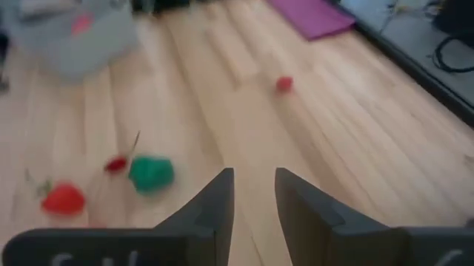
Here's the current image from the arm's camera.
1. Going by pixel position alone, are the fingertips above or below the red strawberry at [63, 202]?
above
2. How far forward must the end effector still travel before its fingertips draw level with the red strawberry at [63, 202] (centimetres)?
14.3
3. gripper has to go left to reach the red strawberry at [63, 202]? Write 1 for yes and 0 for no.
1
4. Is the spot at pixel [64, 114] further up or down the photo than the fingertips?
up
